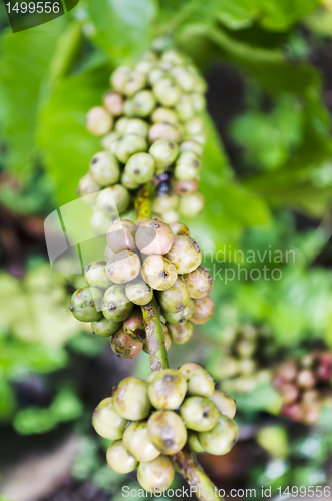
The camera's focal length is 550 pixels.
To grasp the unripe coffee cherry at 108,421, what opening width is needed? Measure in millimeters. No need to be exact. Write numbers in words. twelve millimetres
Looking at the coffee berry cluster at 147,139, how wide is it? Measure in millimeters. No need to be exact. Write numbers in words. forty-eight millimetres
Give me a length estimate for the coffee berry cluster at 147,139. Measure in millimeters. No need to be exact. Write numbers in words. seventy-nine millimetres
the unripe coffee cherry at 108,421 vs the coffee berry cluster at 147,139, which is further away the coffee berry cluster
